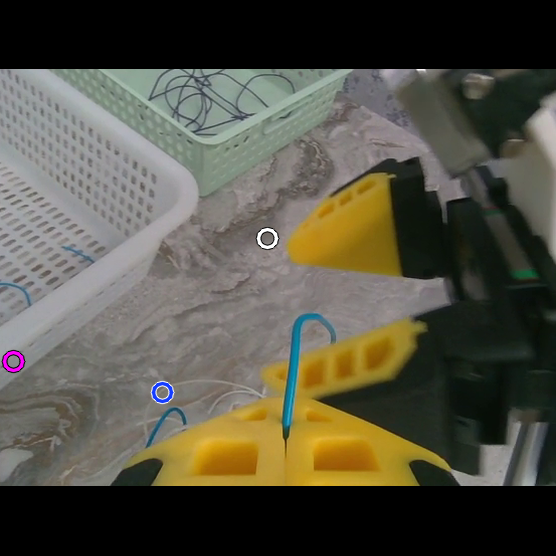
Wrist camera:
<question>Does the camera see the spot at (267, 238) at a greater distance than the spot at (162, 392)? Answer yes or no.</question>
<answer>yes</answer>
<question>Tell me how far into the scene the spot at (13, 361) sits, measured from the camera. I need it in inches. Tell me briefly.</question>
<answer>That's 10.0 inches.</answer>
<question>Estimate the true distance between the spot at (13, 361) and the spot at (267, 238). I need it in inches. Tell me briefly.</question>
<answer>It comes to 9.5 inches.</answer>
